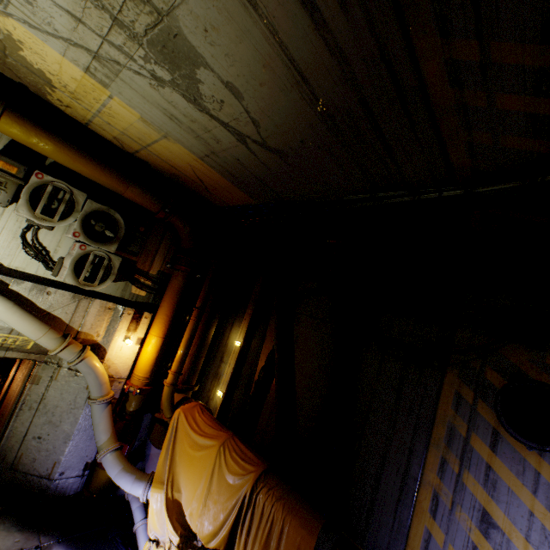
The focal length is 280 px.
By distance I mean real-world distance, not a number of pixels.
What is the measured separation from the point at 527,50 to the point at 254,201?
15.6 feet

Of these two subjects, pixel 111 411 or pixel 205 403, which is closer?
pixel 111 411

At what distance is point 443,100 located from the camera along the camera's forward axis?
247cm

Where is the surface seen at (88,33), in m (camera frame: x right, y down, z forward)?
(-2.08, -2.70, 3.08)

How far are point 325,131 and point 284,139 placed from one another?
2.07 feet

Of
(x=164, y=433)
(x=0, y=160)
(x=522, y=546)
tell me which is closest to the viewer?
(x=522, y=546)

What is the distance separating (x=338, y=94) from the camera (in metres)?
2.78

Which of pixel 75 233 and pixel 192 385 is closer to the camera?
pixel 75 233

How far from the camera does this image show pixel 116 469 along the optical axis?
5273 millimetres

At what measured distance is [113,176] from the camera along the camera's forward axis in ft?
17.8

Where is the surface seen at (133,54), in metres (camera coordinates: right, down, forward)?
(-1.62, -2.53, 3.15)

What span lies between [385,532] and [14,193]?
8.08 metres

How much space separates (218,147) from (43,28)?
2.34 m

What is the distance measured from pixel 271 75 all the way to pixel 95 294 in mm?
5644

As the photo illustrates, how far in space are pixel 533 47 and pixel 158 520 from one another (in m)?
7.86

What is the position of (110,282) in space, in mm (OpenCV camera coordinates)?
(-3397, 151, 5676)

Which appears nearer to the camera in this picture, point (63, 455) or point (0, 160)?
point (0, 160)

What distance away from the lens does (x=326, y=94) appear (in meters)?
2.83

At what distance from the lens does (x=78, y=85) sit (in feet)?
13.4

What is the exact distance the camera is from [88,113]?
4.81 m

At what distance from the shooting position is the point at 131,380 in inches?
252

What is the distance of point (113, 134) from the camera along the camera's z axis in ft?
17.2

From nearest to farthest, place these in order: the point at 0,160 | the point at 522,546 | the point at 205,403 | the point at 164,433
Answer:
the point at 522,546
the point at 0,160
the point at 164,433
the point at 205,403
